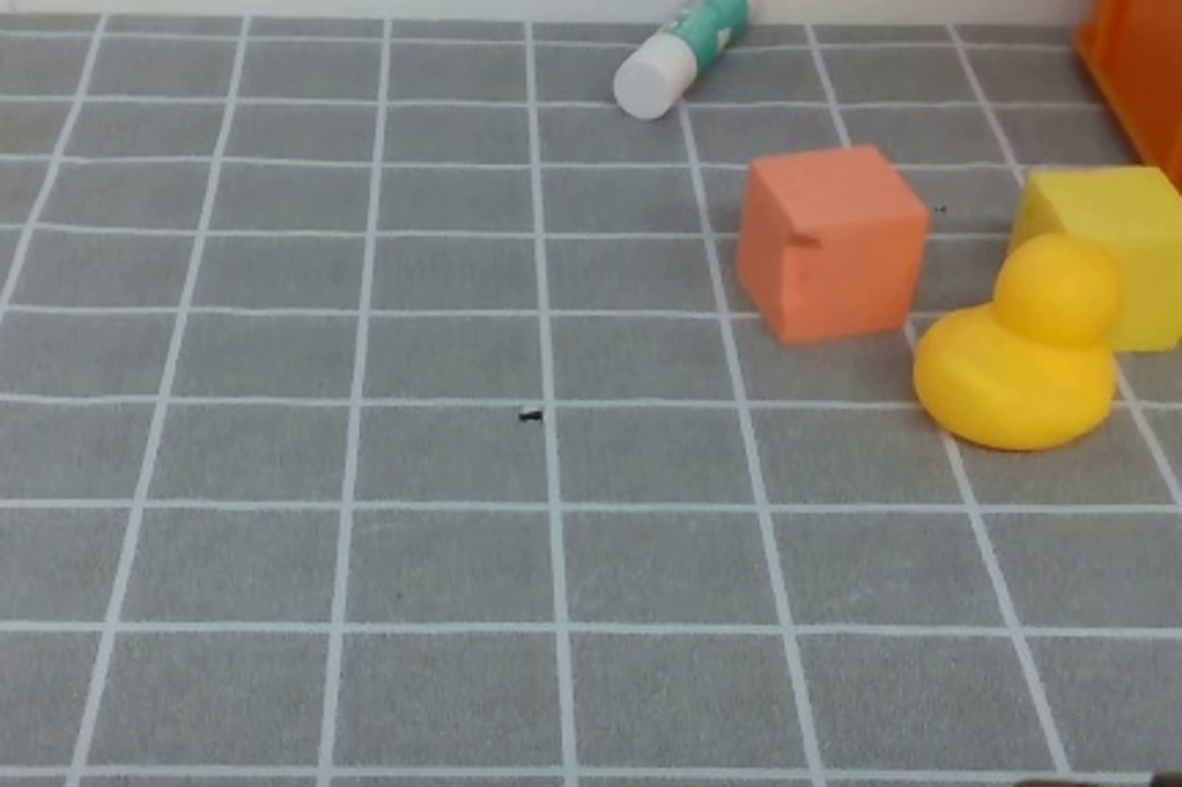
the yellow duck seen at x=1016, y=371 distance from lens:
41.6 cm.
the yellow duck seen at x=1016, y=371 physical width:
5.5 cm.
